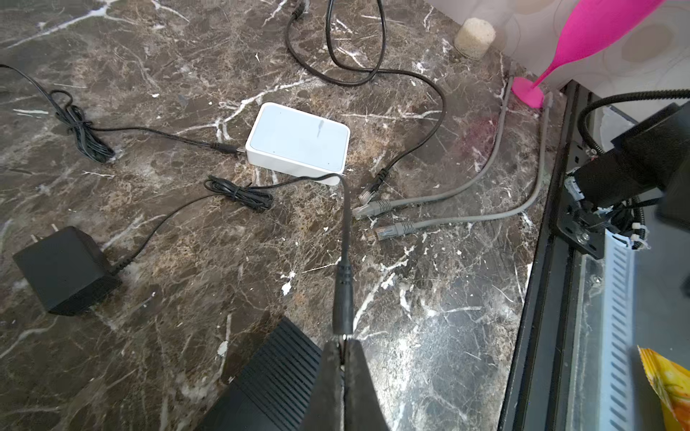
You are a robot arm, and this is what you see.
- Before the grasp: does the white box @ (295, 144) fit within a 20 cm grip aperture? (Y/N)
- Y.
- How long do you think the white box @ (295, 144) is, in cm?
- That's around 10.3 cm.
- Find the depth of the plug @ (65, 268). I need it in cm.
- The plug @ (65, 268) sits about 17.0 cm away.
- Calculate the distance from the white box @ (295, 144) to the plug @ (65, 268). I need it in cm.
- The distance is about 20.1 cm.
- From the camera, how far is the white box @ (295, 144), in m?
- Depth: 0.259 m.
